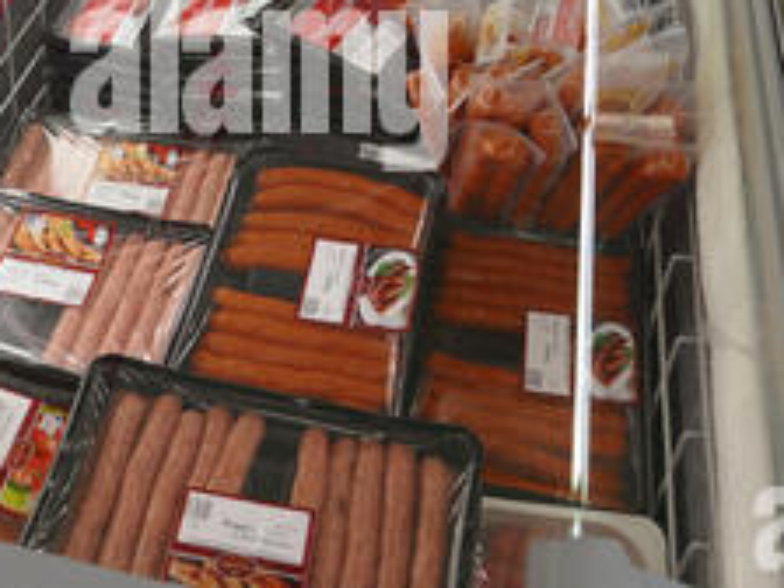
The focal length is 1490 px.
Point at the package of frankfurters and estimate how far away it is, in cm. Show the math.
Location: (267, 502)
Opposite edges: (61, 456), (474, 551)
Size in the image = sqrt((474 - 61)^2 + (551 - 456)^2) = 424 px
Physical size: about 28.1 cm
Depth = focal length * physical size / size in the image = 1490 * 28.1 / 424 = 98.7 cm
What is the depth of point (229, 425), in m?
1.028
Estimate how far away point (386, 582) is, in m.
0.956
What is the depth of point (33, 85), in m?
1.340
